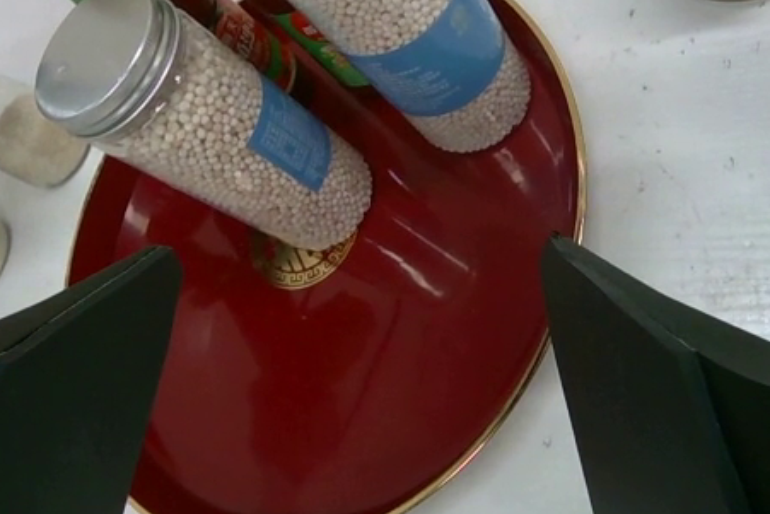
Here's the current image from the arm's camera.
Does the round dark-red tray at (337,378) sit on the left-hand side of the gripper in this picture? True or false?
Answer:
true
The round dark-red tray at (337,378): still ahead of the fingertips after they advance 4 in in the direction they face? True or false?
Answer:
false
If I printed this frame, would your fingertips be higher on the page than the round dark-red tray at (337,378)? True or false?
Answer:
true
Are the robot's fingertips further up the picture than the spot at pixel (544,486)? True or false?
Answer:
true
